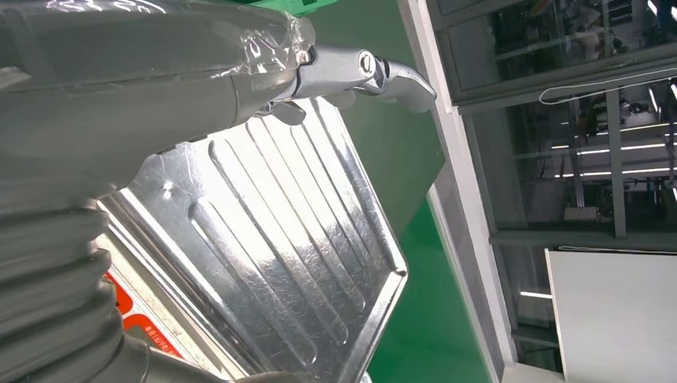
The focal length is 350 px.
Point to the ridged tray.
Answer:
(279, 239)

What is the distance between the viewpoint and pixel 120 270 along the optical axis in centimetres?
18.6

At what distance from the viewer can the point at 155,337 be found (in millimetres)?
204
